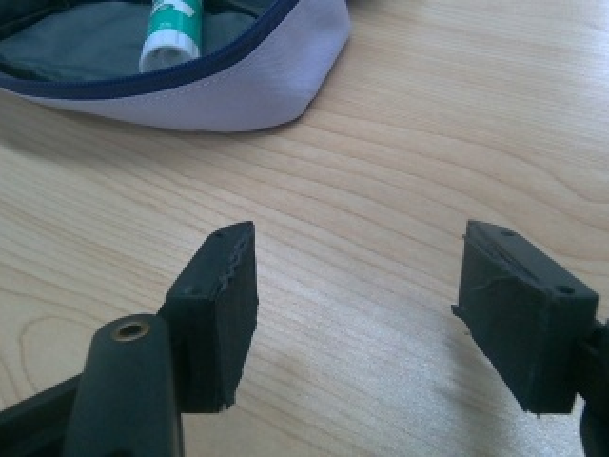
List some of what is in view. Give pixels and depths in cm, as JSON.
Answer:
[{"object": "tube", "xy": [172, 29], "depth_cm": 18.6}]

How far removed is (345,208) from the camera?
0.147 metres

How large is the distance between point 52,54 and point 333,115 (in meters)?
0.174

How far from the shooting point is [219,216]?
0.512 ft

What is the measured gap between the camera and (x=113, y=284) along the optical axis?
14.6 centimetres

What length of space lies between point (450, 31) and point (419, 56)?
0.026 m

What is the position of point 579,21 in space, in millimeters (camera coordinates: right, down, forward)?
(132, -99, 190)

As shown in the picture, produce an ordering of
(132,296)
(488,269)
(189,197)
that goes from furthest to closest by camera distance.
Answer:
(189,197) → (132,296) → (488,269)

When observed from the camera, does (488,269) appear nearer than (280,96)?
Yes

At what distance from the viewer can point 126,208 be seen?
0.168m

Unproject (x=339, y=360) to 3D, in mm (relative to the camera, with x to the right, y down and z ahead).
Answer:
(10, 37, 115)

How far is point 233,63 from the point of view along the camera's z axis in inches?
5.94

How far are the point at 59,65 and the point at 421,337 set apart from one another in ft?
0.770

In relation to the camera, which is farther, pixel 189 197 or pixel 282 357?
pixel 189 197

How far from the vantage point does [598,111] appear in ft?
0.502

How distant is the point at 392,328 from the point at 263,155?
0.091 metres

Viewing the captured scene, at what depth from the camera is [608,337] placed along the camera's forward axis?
0.061m

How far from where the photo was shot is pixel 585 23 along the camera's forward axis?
188 mm
